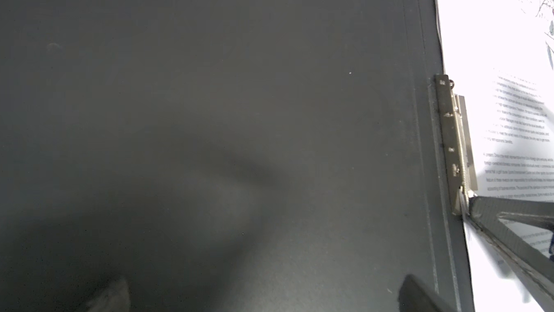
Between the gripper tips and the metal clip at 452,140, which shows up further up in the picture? the metal clip at 452,140
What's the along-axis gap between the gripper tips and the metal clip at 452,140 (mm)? about 116 millimetres
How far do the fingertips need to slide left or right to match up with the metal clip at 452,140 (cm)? right 14.1 centimetres
